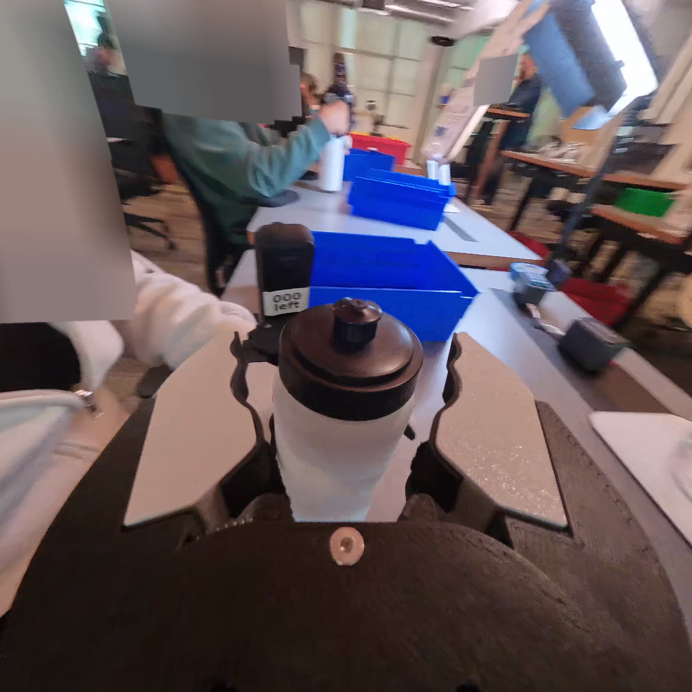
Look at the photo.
Query: Calculate the distance from the point at [644, 400] to the point at [577, 157].
[A] 5397 mm
[B] 2808 mm
Result: B
Query: Please report the distance between the lens and the point at [625, 251].
[A] 1045 mm
[B] 1894 mm
Result: B
Query: What depth does the camera see the point at [391, 229] at?
[A] 390 mm
[B] 823 mm
[C] 185 mm
[D] 88 mm
Result: B
Query: What's the camera's distance to the point at [197, 266]?
[A] 2098 mm
[B] 1110 mm
Result: A
